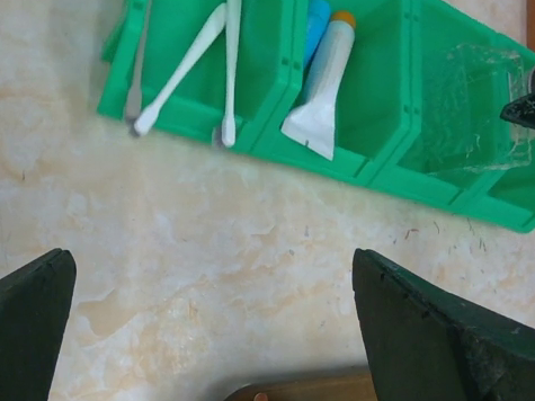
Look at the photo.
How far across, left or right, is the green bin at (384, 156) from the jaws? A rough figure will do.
right 15 cm
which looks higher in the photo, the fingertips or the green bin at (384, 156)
the green bin at (384, 156)
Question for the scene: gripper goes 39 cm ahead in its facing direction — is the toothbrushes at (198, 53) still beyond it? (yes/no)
no
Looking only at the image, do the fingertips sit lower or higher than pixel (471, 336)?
higher
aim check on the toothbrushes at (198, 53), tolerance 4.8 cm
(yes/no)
no
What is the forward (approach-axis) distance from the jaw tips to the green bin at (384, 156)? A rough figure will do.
21 cm
